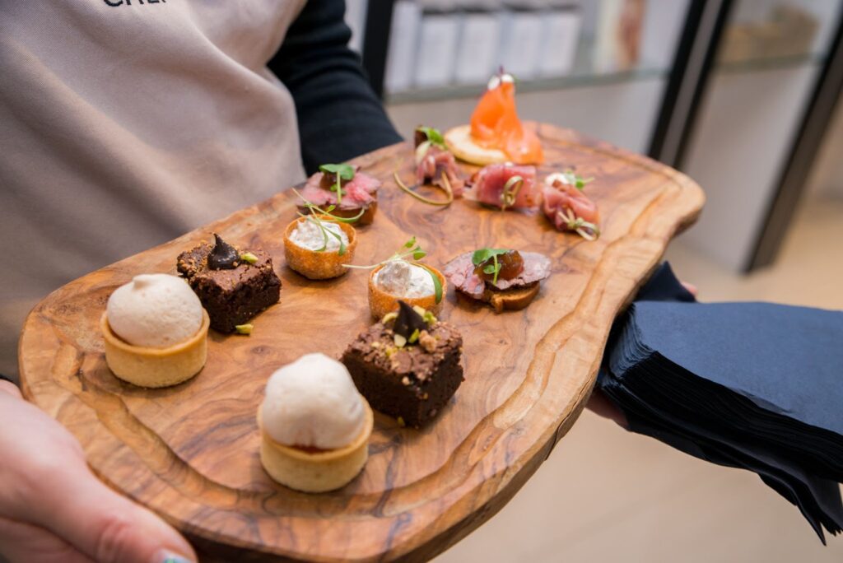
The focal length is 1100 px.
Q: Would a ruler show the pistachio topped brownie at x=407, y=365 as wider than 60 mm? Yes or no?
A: no
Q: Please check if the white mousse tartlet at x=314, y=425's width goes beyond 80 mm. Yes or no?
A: no
